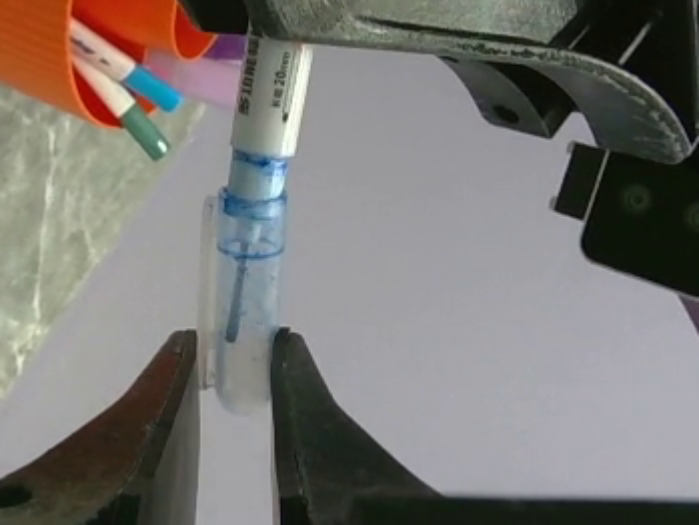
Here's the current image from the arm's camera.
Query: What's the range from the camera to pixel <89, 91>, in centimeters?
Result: 37.1 centimeters.
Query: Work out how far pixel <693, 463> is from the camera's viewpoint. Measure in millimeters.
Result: 580 millimeters.
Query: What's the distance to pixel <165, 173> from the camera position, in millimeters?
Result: 668 millimeters.
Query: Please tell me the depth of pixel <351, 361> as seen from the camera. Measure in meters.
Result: 0.606 meters.
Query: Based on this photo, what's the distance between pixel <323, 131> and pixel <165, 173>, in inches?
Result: 5.7 inches.
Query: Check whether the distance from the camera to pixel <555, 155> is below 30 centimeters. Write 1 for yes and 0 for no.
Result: 0
